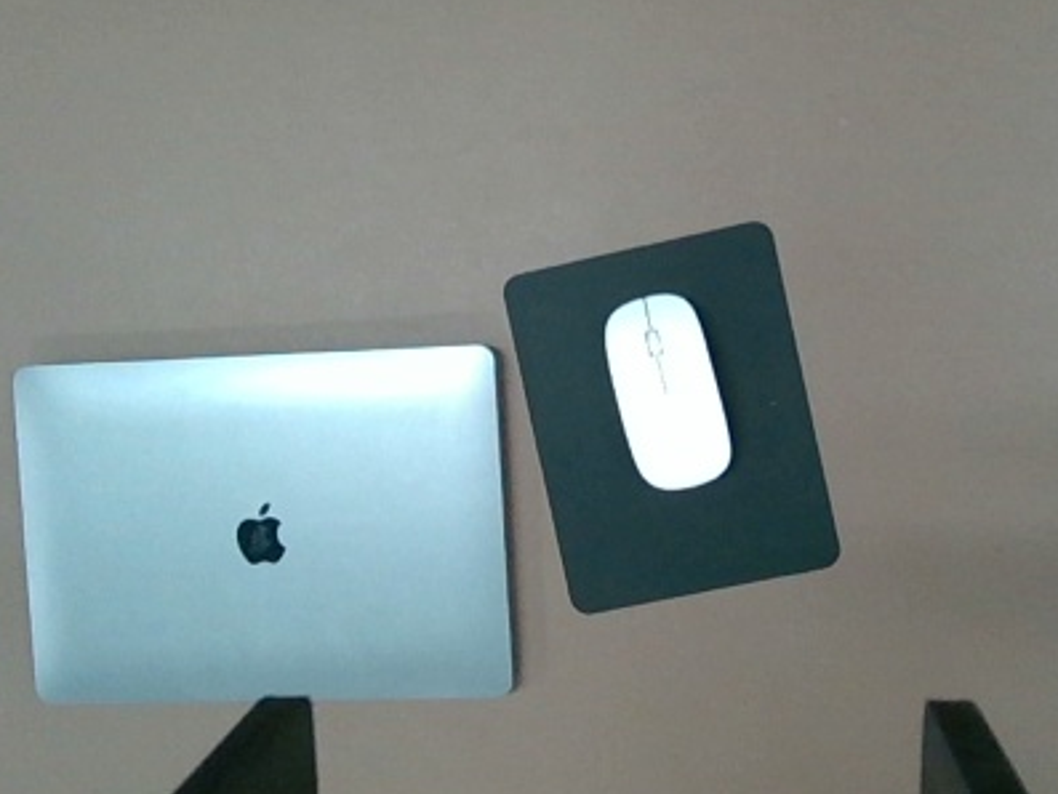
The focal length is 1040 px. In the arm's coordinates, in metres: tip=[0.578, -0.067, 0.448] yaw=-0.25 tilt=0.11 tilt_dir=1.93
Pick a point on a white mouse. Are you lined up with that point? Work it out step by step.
White mouse: pixel (654, 337)
Going straight down, the gripper lands at: (716, 470)
Offset right in the picture ~ -0.033 m
Offset up in the picture ~ 0.078 m
Picture right, in the arm's axes = (cos(yaw), sin(yaw)) = (cos(-0.25), sin(-0.25)) = (0.969, -0.247)
Picture up, in the arm's axes = (-sin(yaw), cos(yaw)) = (0.247, 0.969)
Move = offset right * picture right + offset up * picture up = -0.033 * (0.969, -0.247) + 0.078 * (0.247, 0.969) = (-0.013, 0.084) m
New position = tip + move = (0.578, -0.067) + (-0.013, 0.084) = (0.565, 0.017) m
Distance to move = sqrt((-0.013)**2 + 0.084**2) = 0.085 m
Lined up (within 0.02 m)? 0.085 >= 0.02, so no
